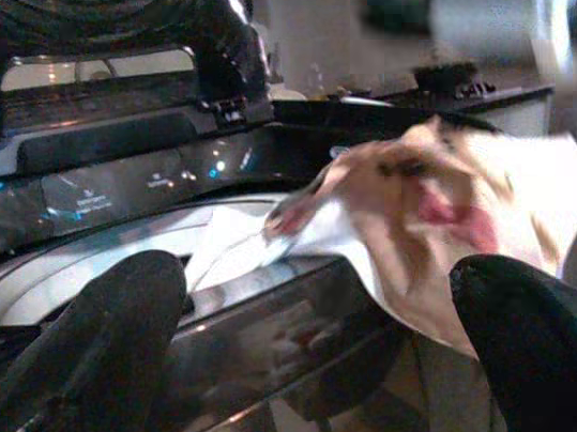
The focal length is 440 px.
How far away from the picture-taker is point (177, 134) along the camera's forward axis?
1.944 ft

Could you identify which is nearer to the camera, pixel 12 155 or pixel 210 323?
pixel 210 323

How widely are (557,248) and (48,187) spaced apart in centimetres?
51.5

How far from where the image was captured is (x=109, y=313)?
0.232 feet

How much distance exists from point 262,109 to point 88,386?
60.4 centimetres

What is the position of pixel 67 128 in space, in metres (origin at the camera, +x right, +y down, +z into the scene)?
(-0.256, -0.101, 0.507)

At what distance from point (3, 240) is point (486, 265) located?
20.47 inches

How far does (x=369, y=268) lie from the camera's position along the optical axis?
26.2 cm

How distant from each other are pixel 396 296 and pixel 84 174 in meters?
0.434

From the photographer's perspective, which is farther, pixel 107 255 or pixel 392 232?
pixel 107 255

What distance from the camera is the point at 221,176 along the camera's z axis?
631mm

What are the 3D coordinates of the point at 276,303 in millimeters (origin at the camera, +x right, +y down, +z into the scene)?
(-6, 47, 236)

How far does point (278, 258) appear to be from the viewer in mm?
271

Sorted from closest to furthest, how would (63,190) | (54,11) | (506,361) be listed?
(506,361) → (54,11) → (63,190)

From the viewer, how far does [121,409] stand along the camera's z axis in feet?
0.231

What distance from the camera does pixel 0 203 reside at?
19.05 inches

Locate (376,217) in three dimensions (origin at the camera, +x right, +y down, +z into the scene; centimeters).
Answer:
(5.6, 0.1, 27.8)

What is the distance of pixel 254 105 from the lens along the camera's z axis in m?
0.629

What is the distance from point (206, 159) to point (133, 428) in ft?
1.866

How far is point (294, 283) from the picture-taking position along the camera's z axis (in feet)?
0.791

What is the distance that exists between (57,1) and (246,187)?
0.329 metres

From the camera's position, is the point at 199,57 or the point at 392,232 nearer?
the point at 392,232

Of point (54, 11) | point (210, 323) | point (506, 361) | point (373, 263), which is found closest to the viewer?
point (506, 361)
